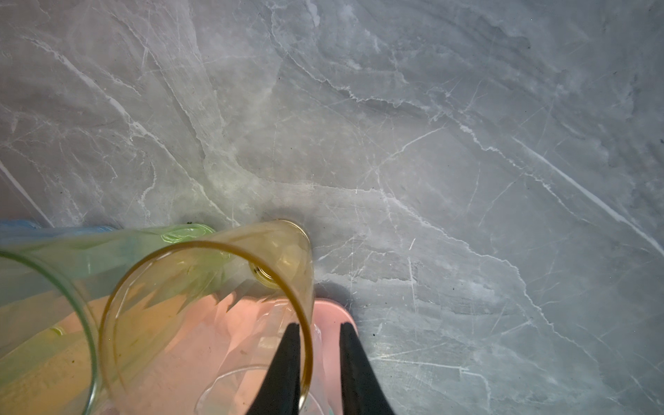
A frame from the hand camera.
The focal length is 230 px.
From where this photo was taken, how far away is point 443,65? A rough figure will do. -> 0.21 meters
Is point 150,55 less than 0.43 meters away from where the picture was taken? -> yes
Can you estimate how far point 266,118 is from point 359,308? A rough figure will do. -> 0.19 meters
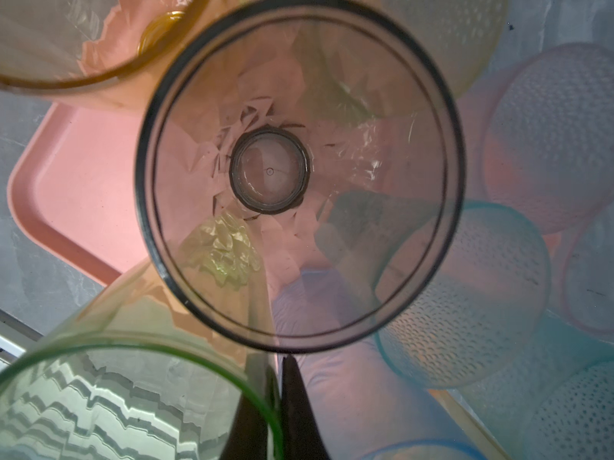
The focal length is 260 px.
From where this photo was taken, how far away is point 448,323? A rough figure will do. -> 0.12 meters
Is point 431,253 less than 0.04 meters away from where the picture was taken? -> no
Can you estimate how far point 431,253 is from point 577,17? A rough figure will do. -> 0.28 meters
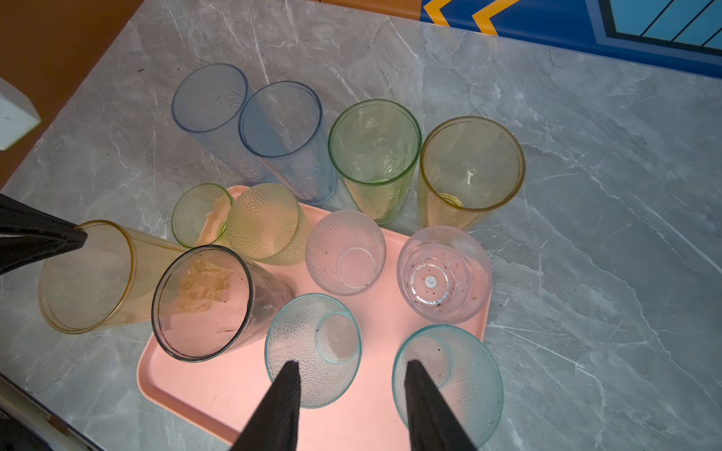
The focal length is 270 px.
From where this photo was taken, how far away is point 566,417? A rough figure will do. -> 0.28 meters
Is point 200,174 less than 0.3 meters away from where the picture was taken? -> no
Can you estimate how far point 537,139 is from point 658,320? A rough figure will do. -> 0.24 meters
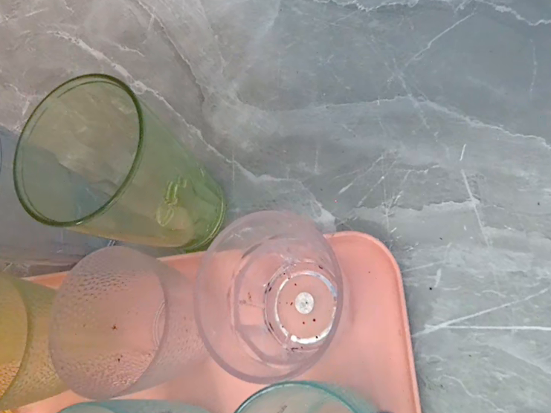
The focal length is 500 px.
From where this photo was taken, how far away is point 369,174? A rough figure will do. -> 0.37 meters
Is point 521,19 less than 0.2 meters away from where the picture was taken? -> no
Can you estimate how far point 300,165 is from point 361,222? A rough figure will do. -> 0.06 meters
